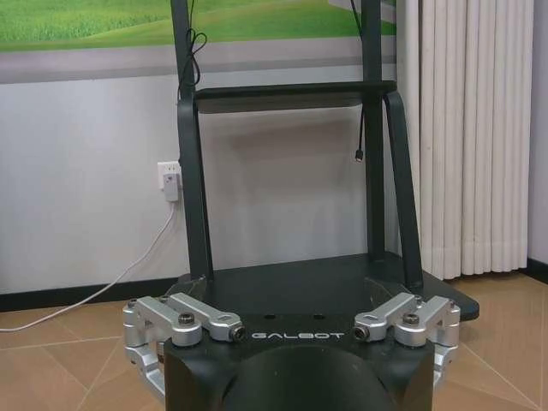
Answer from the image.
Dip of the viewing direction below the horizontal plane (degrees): 10
